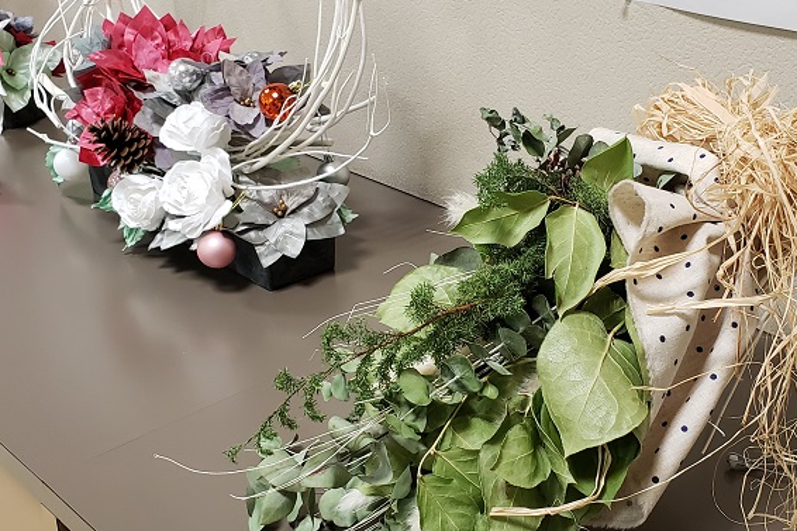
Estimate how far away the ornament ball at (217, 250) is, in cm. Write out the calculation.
Opposite edges: (194, 248), (236, 248)
True span ≈ 3.2 cm
Span in pixels = 236 - 194 = 42 px
Focal length ≈ 1010 px
Distance from the camera = focal length * true span / span in pixels = 1010 * 3.2 / 42 = 77.0 cm
